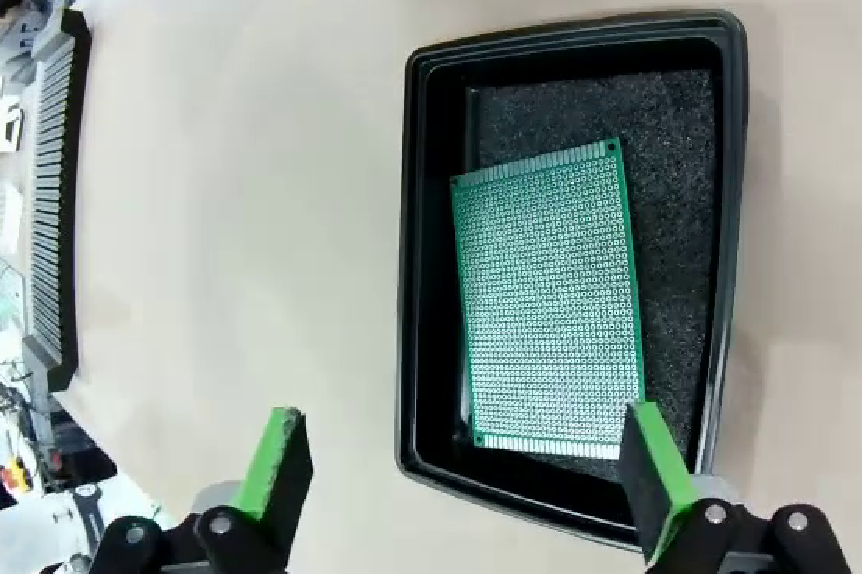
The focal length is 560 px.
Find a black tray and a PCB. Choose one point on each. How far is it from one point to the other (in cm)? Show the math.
Black tray: at (429, 267), depth ~ 23.5 cm
PCB: at (551, 304), depth ~ 21.7 cm
Difference across the image ~ 5.0 cm
Depth difference = 23.5 - 21.7 = 1.8 cm
Distance = sqrt(difference across the image**2 + depth difference**2) = sqrt(5.0**2 + 1.8**2) = 5.3 cm
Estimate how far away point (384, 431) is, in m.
0.292
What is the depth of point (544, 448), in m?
0.219
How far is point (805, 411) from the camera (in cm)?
17.1
